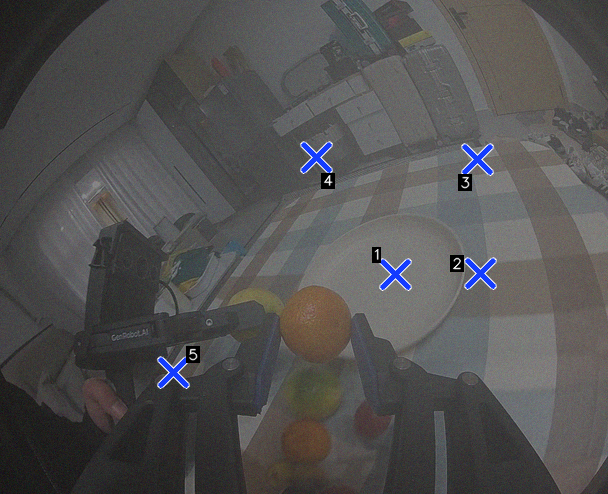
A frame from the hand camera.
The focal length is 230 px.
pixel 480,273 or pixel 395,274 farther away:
pixel 395,274
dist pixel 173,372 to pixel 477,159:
78.8 cm
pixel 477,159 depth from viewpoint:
36.4 cm
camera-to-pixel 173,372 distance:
39.8 cm
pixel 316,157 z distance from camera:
262.7 cm
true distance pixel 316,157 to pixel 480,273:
273.7 cm
